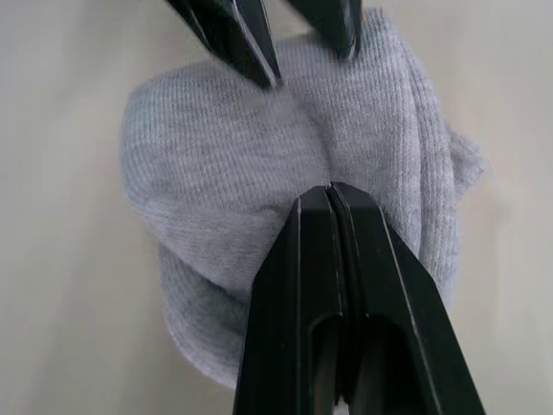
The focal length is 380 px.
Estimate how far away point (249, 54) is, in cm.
8.6
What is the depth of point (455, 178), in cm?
9.8
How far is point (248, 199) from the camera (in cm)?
9.3
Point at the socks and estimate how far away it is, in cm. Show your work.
Pixel: (276, 165)
Endpoints: (158, 248), (448, 125)
Size in the image = sqrt((448 - 158)**2 + (248 - 125)**2) = 315 px
Real size ~ 8.1 cm
Depth = focal length * real size / size in the image = 380 * 8.1 / 315 = 9.8 cm
